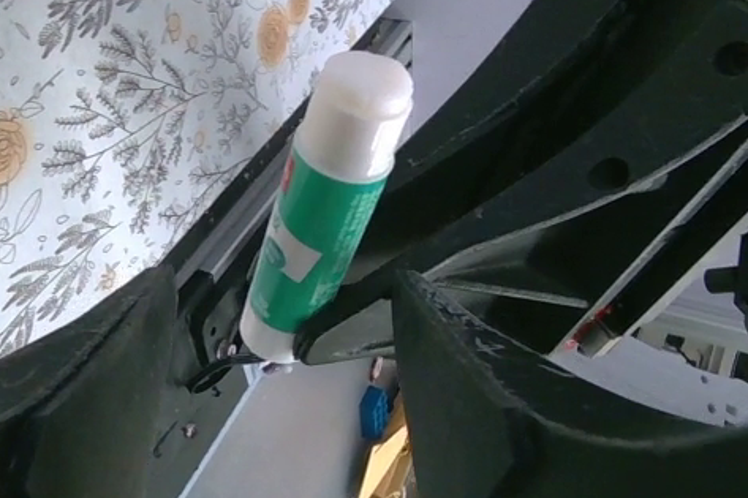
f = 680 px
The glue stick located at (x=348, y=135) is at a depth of 11.9 cm.
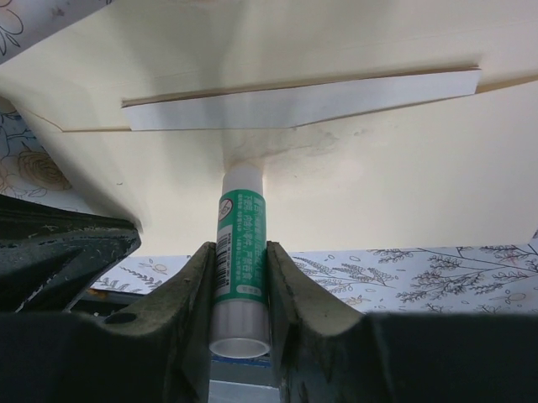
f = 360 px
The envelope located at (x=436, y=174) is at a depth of 15.5 cm.
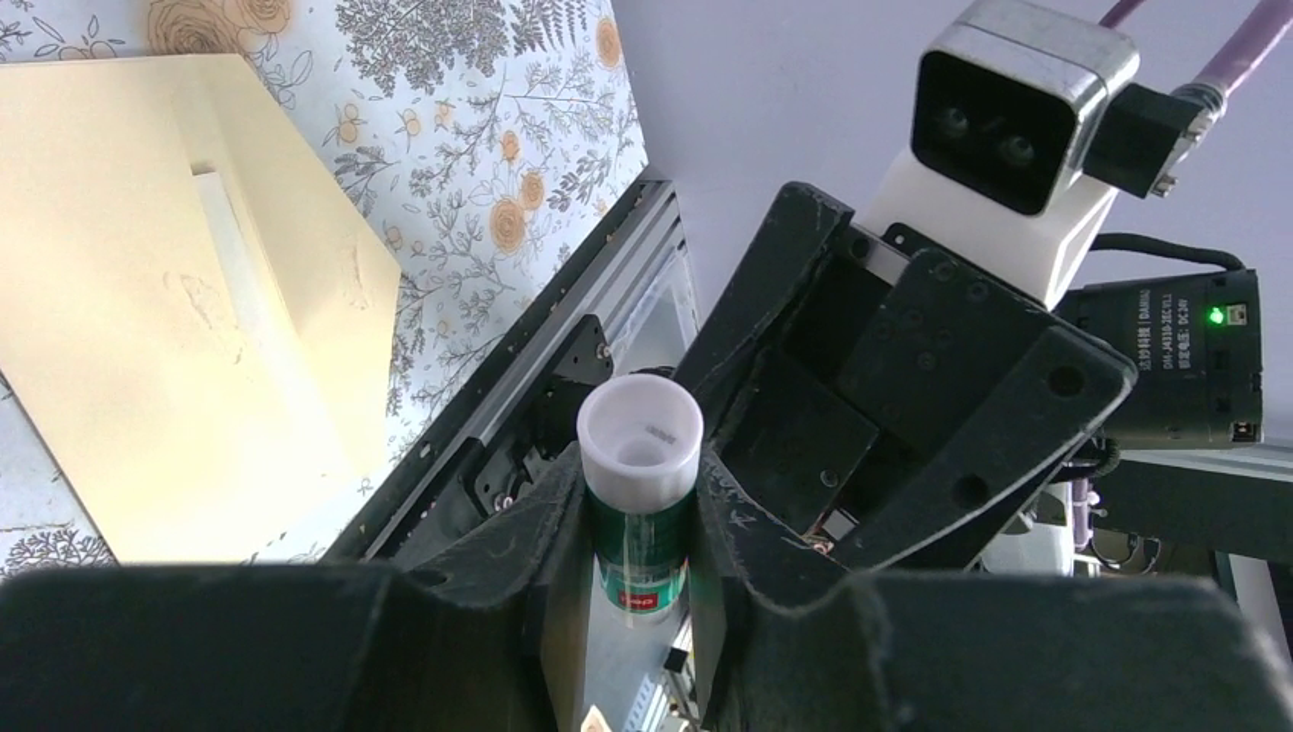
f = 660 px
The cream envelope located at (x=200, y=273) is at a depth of 28.7 cm.
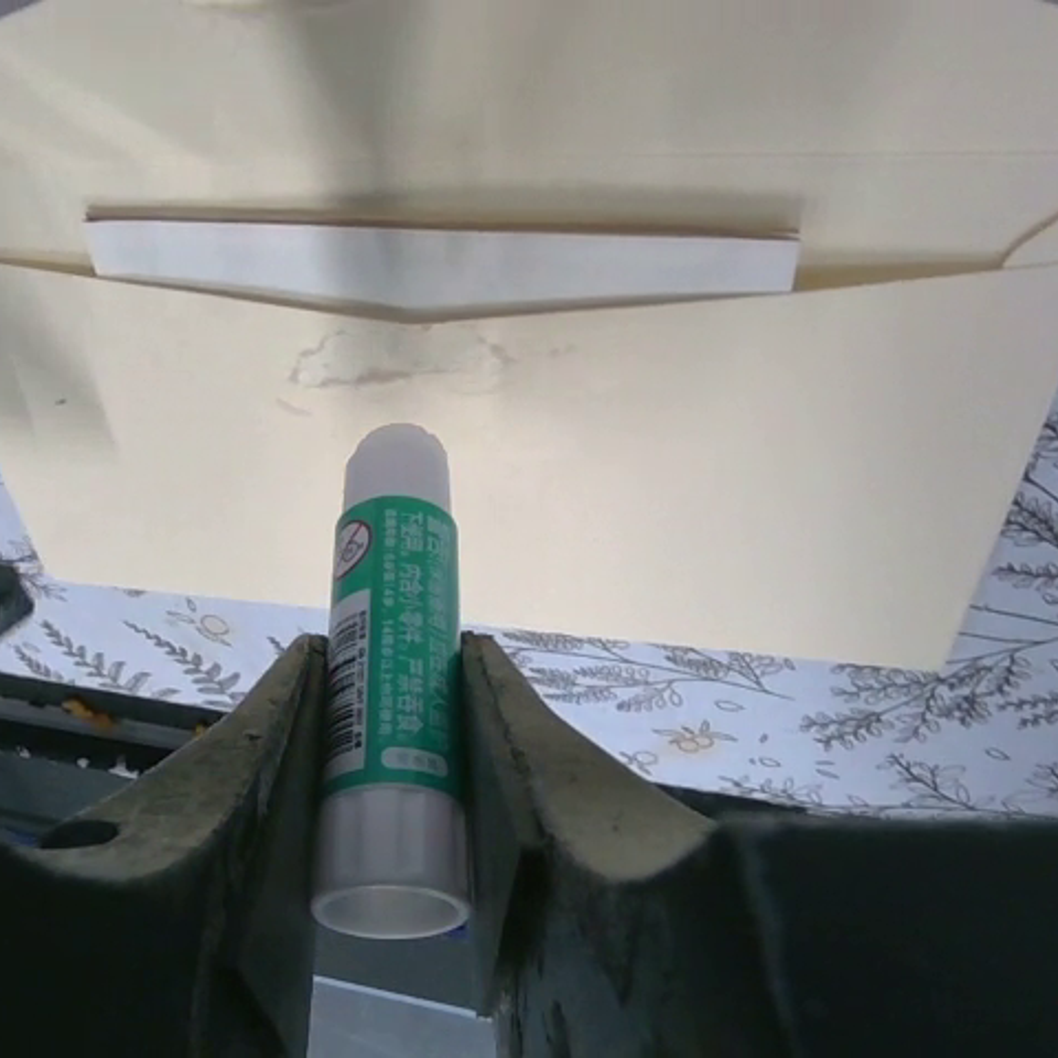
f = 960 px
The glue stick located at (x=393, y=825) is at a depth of 11.2 cm.
